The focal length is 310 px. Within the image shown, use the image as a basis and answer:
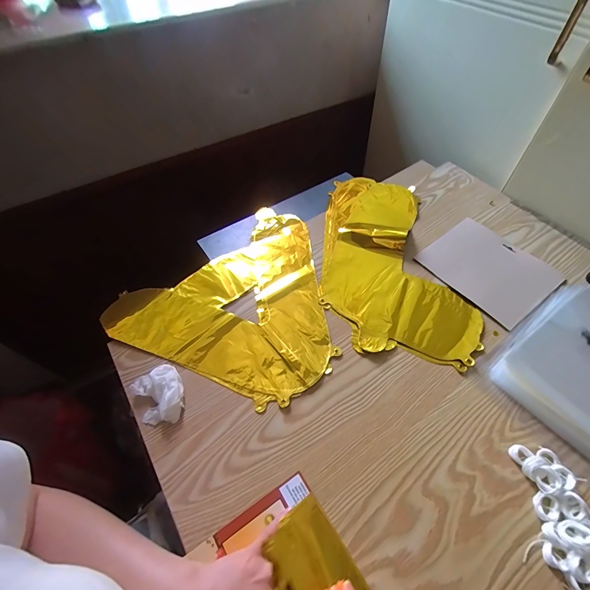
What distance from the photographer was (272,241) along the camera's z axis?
620 mm

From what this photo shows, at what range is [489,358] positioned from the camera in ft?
1.516

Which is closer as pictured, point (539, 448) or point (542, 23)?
point (539, 448)

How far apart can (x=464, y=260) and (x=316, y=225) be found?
0.288 meters

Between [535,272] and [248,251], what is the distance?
0.522 meters

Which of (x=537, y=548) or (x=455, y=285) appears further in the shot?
(x=455, y=285)

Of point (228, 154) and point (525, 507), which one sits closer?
point (525, 507)

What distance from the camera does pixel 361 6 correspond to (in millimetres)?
931

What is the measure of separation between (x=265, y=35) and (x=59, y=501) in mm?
1050

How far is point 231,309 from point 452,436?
14.62 inches

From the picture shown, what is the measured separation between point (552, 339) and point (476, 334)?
0.096 metres

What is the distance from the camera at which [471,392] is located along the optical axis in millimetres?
436

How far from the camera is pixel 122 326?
1.711ft

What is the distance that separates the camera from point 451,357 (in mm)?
463

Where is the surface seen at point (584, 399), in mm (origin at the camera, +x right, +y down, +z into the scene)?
(377, 136, 408)

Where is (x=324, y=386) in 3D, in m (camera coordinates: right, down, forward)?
(0.041, 0.130, 0.444)

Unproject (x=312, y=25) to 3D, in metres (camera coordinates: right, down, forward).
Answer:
(0.050, -0.776, 0.901)

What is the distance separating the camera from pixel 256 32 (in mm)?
810

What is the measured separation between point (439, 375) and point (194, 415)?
13.75 inches

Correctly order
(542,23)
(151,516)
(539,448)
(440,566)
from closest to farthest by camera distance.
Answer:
(440,566) → (539,448) → (151,516) → (542,23)

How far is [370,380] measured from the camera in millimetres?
449

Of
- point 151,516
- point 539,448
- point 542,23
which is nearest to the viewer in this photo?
point 539,448

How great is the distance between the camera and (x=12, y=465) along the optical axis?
0.927 feet
